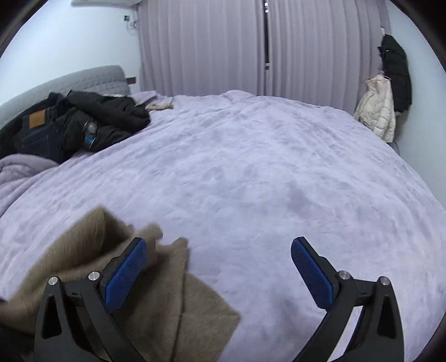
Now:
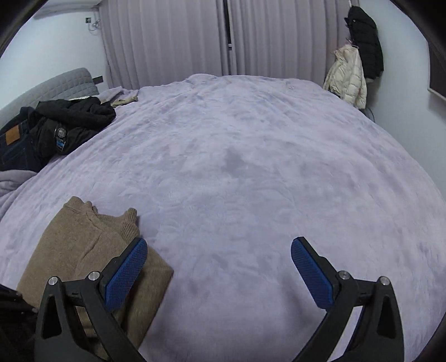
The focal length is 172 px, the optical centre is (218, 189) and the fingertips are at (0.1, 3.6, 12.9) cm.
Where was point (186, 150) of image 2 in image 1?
[244, 177]
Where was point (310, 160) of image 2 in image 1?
[363, 204]
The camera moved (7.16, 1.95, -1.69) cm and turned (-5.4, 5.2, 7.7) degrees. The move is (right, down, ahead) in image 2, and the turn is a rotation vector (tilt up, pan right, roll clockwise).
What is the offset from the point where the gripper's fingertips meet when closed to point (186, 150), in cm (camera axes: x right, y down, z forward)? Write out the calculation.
Same point in image 1: (244, 177)
Lens distortion: small
With the camera's turn undone = (244, 177) rotated by (5.4, -5.2, -7.7) degrees = (226, 158)
Disparity in x = 226 - 186 = 40 px
Pixels from centre = 226 - 218 = 8 px
Depth = (focal length · move right - pixels from centre · move ahead) / disparity = (172 · 7.16 - 8 · (-1.69)) / 40 = (1231.52 - (-13.52)) / 40 = 1245.04 / 40 = 31.1 cm
Right of the camera ≈ -5.9 cm
Down from the camera ≈ -7.2 cm
Offset = (right, down, depth) - fingertips = (-5.9, -7.2, 31.1) - (0.1, 3.6, 12.9) = (-6.0, -10.8, 18.2) cm
Between the fingers? no
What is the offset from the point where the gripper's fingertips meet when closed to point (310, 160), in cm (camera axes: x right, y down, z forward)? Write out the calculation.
Same point in image 1: (363, 204)
Lens distortion: too large to triangulate
Depth by eye ≈ 24.5 cm
Right of the camera ≈ 14.8 cm
Down from the camera ≈ -4.7 cm
Offset = (right, down, depth) - fingertips = (14.8, -4.7, 24.5) - (0.1, 3.6, 12.9) = (14.7, -8.3, 11.6) cm
Between the fingers? no
